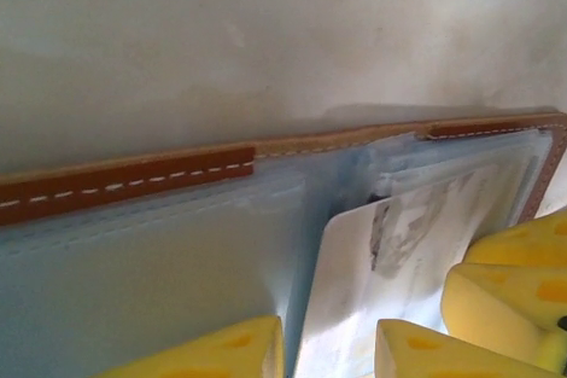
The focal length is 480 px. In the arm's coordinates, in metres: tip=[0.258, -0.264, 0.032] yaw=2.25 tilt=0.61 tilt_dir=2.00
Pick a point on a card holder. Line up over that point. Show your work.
Card holder: at (86, 268)
Going straight down, the gripper lands at: (305, 308)
Gap right in the image: about -0.035 m
Gap up in the image: about 0.027 m
Image right, in the arm's axes = (cos(yaw), sin(yaw)) = (cos(2.25), sin(2.25)) = (-0.628, 0.778)
Image up, in the arm's axes = (-sin(yaw), cos(yaw)) = (-0.778, -0.628)
Move = gap right * image right + gap up * image up = -0.035 * (-0.628, 0.778) + 0.027 * (-0.778, -0.628) = (0.001, -0.044) m
New position = tip + move = (0.258, -0.264) + (0.001, -0.044) = (0.259, -0.308) m
Length of the move = sqrt(0.001^2 + (-0.044)^2) = 0.044 m
Lined up before the move (within 0.02 m)? 0.044 >= 0.02, so no
